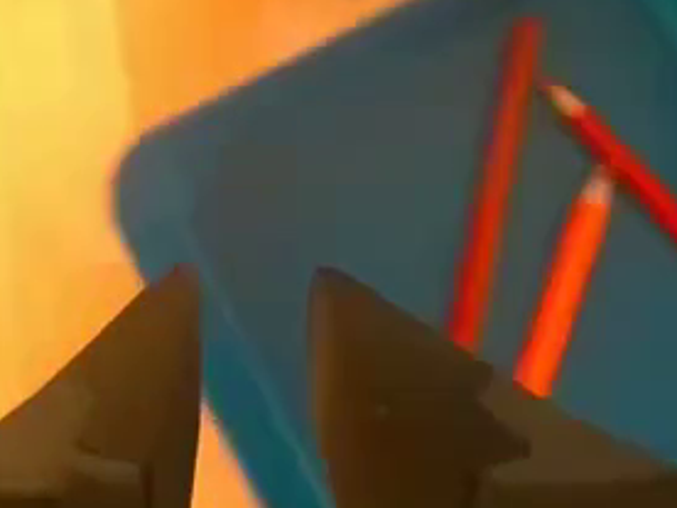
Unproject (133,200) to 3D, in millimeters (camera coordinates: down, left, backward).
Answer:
(-17, 66, -250)

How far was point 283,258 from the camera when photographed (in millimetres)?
262

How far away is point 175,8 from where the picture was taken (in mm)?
256

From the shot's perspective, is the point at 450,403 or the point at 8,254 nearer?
the point at 450,403

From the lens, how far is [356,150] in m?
0.262

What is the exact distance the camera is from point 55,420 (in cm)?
6.1

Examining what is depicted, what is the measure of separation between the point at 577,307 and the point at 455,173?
57 millimetres

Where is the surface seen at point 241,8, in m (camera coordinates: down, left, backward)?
(-0.082, 0.032, -0.258)

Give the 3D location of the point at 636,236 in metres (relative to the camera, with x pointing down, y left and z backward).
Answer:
(-0.006, -0.091, -0.271)

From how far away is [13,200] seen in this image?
255 mm

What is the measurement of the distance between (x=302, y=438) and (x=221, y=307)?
0.162 feet

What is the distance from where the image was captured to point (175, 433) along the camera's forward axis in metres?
0.070

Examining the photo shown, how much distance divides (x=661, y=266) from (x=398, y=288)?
81mm

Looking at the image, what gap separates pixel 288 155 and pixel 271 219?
0.022 m

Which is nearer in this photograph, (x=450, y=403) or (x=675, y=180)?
(x=450, y=403)

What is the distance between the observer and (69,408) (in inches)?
2.51

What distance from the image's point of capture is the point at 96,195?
10.13 inches

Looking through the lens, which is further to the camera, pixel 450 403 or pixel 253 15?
pixel 253 15

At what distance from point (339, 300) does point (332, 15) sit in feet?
0.606

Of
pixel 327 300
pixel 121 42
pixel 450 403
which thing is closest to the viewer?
pixel 450 403

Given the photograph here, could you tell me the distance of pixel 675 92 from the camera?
269mm

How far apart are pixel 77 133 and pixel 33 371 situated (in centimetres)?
8.2

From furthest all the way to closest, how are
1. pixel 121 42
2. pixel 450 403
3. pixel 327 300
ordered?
pixel 121 42
pixel 327 300
pixel 450 403
